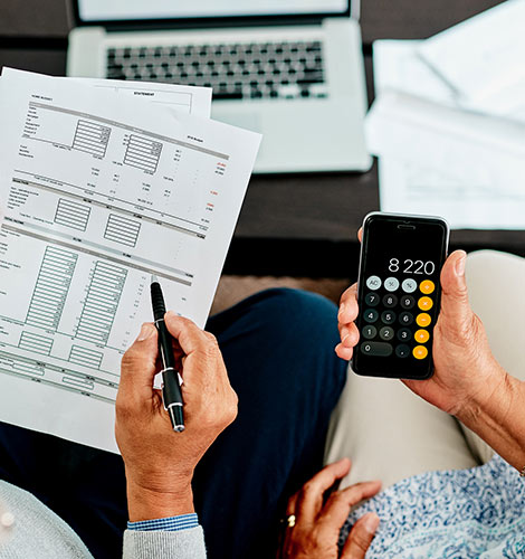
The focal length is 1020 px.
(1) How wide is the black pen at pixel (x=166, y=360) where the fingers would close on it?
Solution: 10 mm
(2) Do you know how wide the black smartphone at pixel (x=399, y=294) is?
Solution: 74 mm
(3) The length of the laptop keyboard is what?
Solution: 251 mm
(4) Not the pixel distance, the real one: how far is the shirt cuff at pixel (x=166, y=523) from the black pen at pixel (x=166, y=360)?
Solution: 144 mm
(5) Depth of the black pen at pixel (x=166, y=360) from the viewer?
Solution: 825 mm
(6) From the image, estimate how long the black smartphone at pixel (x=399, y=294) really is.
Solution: 148 mm
